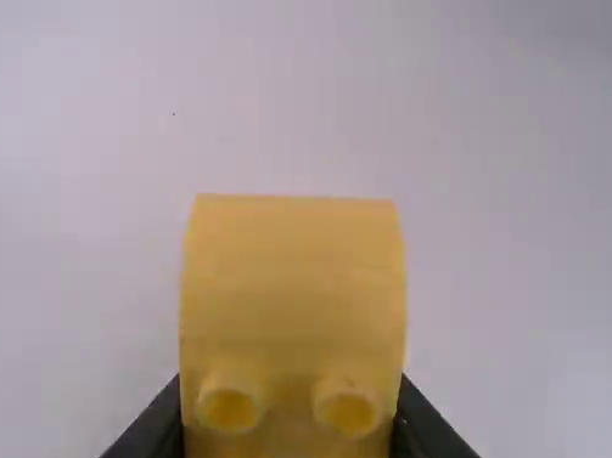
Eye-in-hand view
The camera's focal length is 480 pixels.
<question>I'd like the distance from the camera to the surface at (97, 265). A rough figure will do. Answer in a sentence.</question>
<answer>Measured from the camera, the surface at (97, 265) is 20 centimeters away.</answer>
<question>Measure how much further back the surface at (445, 315) is relative to the surface at (259, 290). A rough figure will do. Answer in a sentence.</question>
<answer>The camera's distance to the surface at (445, 315) is greater than its distance to the surface at (259, 290) by 14 centimeters.</answer>
<question>Does the surface at (280, 39) fall at a range of less than 14 centimeters from the camera?</question>
<answer>No</answer>
<question>How far away does the surface at (504, 324) sit from the point where this was shot? A rough figure will do. Tell me briefly.</question>
<answer>The surface at (504, 324) sits 21 centimeters from the camera.</answer>
<question>depth of the surface at (484, 371)
A rough figure will do. Answer in a sentence.</question>
<answer>The estimated depth of the surface at (484, 371) from the camera is 20 centimeters.</answer>
